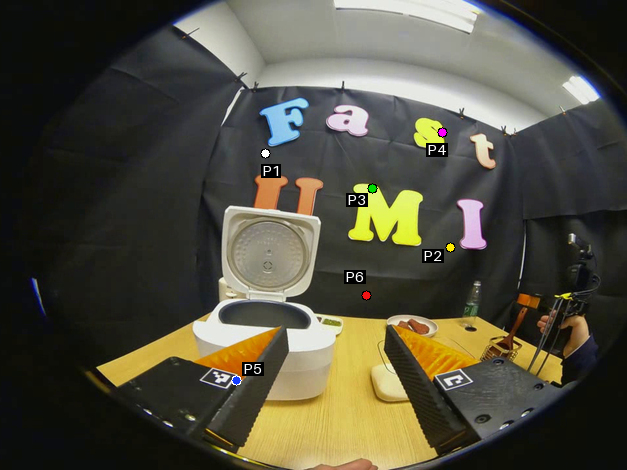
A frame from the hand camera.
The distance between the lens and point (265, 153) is 93.1 centimeters.
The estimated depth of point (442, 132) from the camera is 83.1 centimeters.
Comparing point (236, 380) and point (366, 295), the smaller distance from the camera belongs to point (236, 380).
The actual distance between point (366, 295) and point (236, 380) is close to 86.5 centimeters.
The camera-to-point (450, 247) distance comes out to 80.8 centimeters.
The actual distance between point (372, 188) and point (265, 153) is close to 54.7 centimeters.
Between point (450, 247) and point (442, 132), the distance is 69.7 centimeters.
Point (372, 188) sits 88.2 centimeters from the camera.
